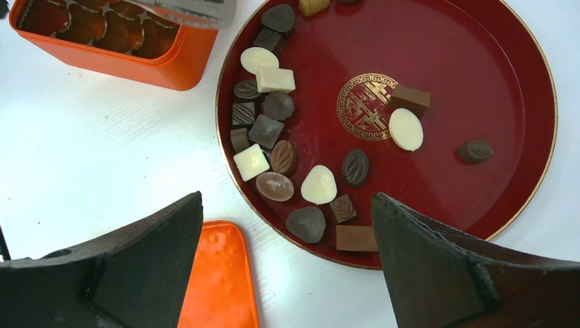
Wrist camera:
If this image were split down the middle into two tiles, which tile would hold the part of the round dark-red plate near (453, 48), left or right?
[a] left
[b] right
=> b
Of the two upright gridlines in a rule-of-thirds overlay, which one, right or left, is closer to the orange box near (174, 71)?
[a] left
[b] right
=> a
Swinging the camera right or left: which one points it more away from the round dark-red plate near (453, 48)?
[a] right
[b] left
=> b
